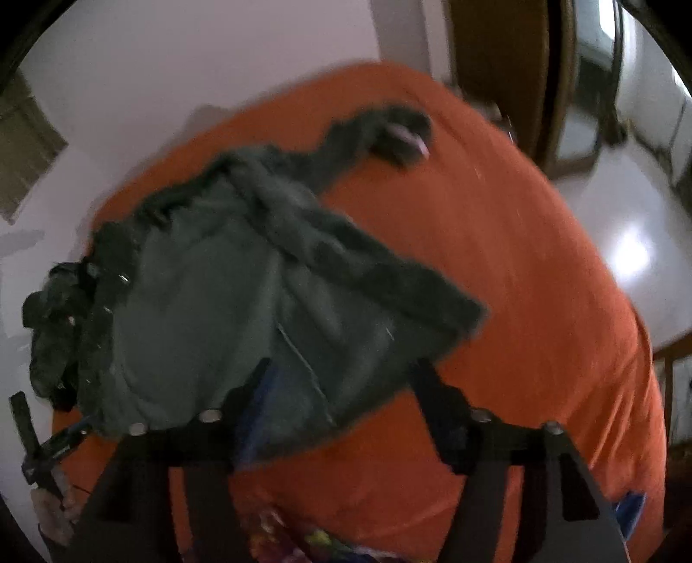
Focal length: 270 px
Which is at less depth: the spot at (437, 295) or the spot at (284, 266)?
Answer: The spot at (437, 295)
What's the depth to the spot at (157, 208)?
Answer: 50.6 centimeters
For the spot at (508, 302) and the spot at (396, 163), whose distance to the camera is larger?
Answer: The spot at (396, 163)
Could you figure out which of the spot at (374, 171) and the spot at (182, 365) is farther away?
Answer: The spot at (374, 171)
how far the spot at (508, 302) from the spot at (284, 266)
Answer: 30.9 centimeters
